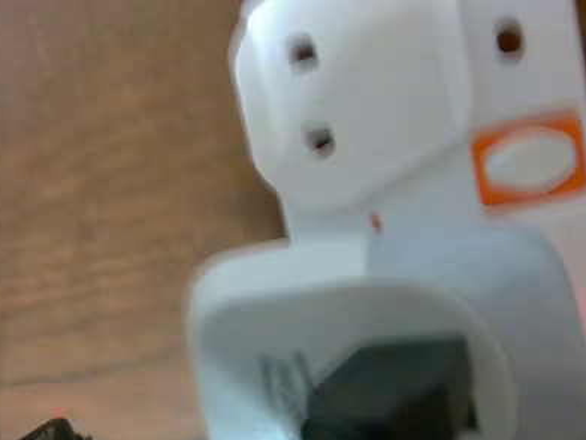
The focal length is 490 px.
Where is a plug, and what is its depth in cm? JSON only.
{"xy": [352, 69], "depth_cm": 9.7}
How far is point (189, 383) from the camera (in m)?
0.16
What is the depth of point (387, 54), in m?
0.09
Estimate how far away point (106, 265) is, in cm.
16.6
